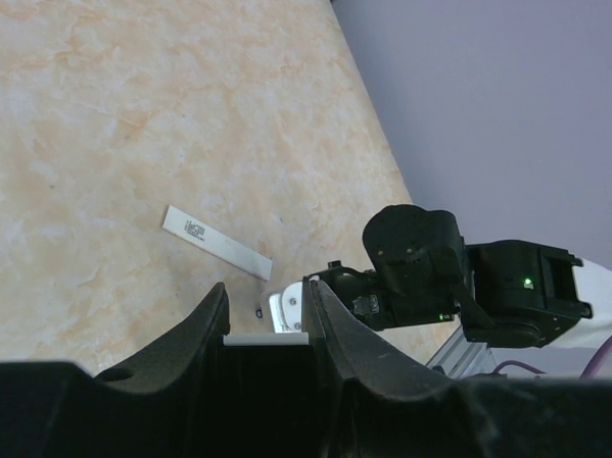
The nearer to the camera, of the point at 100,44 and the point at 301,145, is the point at 100,44.
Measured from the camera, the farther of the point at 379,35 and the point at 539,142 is the point at 379,35.
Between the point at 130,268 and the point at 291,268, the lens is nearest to the point at 130,268.
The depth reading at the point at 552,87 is 75.6 cm.
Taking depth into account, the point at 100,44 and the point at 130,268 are 24.9 cm apart.
